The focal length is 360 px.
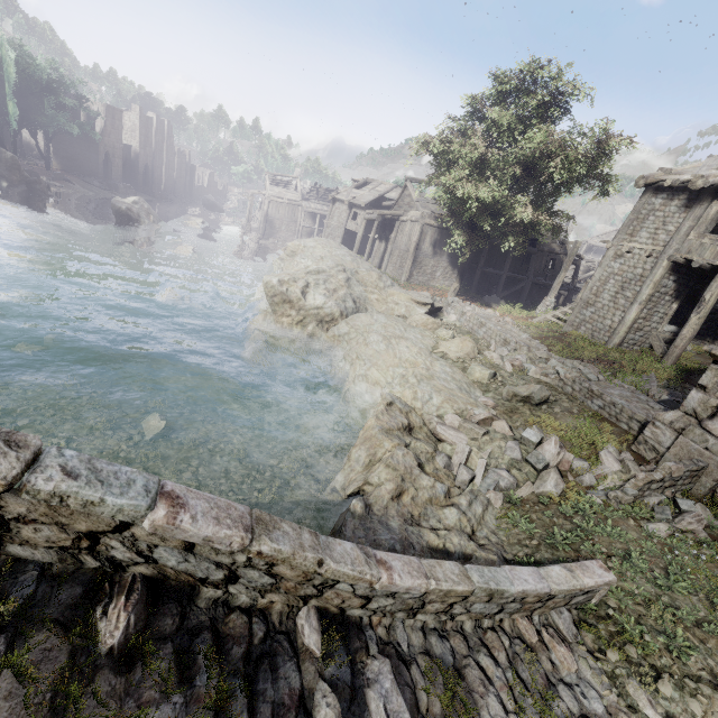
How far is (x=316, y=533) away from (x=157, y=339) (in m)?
13.7

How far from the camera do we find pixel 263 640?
2.81 metres

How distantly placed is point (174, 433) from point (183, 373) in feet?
12.9

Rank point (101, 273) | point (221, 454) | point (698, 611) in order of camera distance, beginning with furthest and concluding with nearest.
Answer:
1. point (101, 273)
2. point (221, 454)
3. point (698, 611)

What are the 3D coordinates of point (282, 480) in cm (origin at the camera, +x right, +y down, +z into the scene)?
(-173, 274, 808)

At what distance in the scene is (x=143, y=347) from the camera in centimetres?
1334

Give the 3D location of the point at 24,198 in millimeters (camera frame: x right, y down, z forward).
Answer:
(-28188, -13551, 30219)

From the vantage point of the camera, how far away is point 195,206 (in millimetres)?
76500

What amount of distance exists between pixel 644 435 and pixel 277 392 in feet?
35.5

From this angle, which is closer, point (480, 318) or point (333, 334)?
point (333, 334)

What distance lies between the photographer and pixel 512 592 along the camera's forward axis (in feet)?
14.4

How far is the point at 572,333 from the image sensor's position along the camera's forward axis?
18.0 m

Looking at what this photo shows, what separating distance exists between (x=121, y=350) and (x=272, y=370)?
17.0ft

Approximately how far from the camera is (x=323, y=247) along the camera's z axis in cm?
2989

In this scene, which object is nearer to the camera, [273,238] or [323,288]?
[323,288]

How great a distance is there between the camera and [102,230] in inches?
1113

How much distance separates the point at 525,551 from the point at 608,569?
4.42 feet

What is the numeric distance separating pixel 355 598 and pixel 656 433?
28.2ft

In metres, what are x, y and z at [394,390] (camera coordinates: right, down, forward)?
(1.00, 0.91, 10.20)

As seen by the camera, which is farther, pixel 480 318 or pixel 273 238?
pixel 273 238

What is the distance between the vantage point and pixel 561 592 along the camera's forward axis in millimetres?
4832

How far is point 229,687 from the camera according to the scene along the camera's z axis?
2.39m

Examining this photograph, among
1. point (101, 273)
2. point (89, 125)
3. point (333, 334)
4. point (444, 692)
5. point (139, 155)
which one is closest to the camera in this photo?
point (444, 692)
